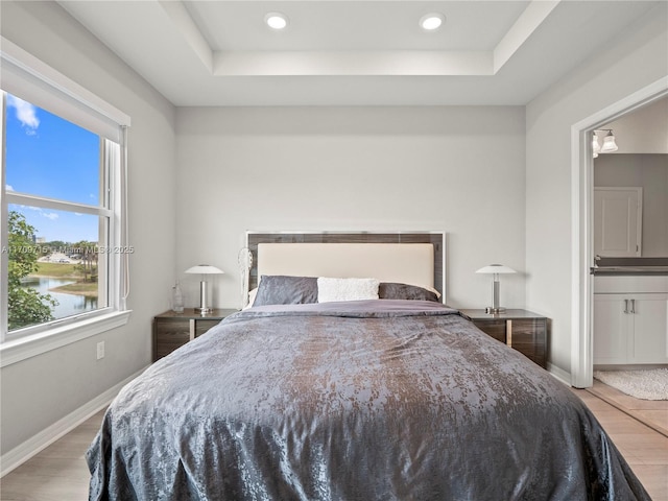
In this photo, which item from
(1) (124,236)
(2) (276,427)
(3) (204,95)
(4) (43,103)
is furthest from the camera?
(3) (204,95)

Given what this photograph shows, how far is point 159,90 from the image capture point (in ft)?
10.9

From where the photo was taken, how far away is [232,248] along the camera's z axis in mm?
3701

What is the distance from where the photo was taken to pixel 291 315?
8.44 ft

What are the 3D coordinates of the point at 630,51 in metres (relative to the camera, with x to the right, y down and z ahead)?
(1.91, -1.28, 2.37)

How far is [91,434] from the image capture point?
2.22m

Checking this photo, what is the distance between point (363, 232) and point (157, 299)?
2.03 metres

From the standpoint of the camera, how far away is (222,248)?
371 centimetres

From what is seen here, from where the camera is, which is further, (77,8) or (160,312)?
(160,312)

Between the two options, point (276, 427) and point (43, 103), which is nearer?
point (276, 427)

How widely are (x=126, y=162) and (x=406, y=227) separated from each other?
99.0 inches

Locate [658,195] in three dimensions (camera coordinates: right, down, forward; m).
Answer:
(3.49, -0.59, 3.98)

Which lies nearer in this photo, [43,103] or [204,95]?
[43,103]

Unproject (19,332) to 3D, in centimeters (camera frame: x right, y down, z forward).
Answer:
(-172, 45, 202)

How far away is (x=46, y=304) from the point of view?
226cm

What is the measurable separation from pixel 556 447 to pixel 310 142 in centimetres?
315

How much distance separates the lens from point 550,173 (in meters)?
3.28

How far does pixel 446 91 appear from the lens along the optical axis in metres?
3.32

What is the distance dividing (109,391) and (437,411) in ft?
8.24

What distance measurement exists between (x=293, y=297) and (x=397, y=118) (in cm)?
205

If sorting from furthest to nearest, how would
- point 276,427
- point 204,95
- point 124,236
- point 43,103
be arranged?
1. point 204,95
2. point 124,236
3. point 43,103
4. point 276,427

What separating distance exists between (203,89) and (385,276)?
2378 mm

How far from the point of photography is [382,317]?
2.52 m
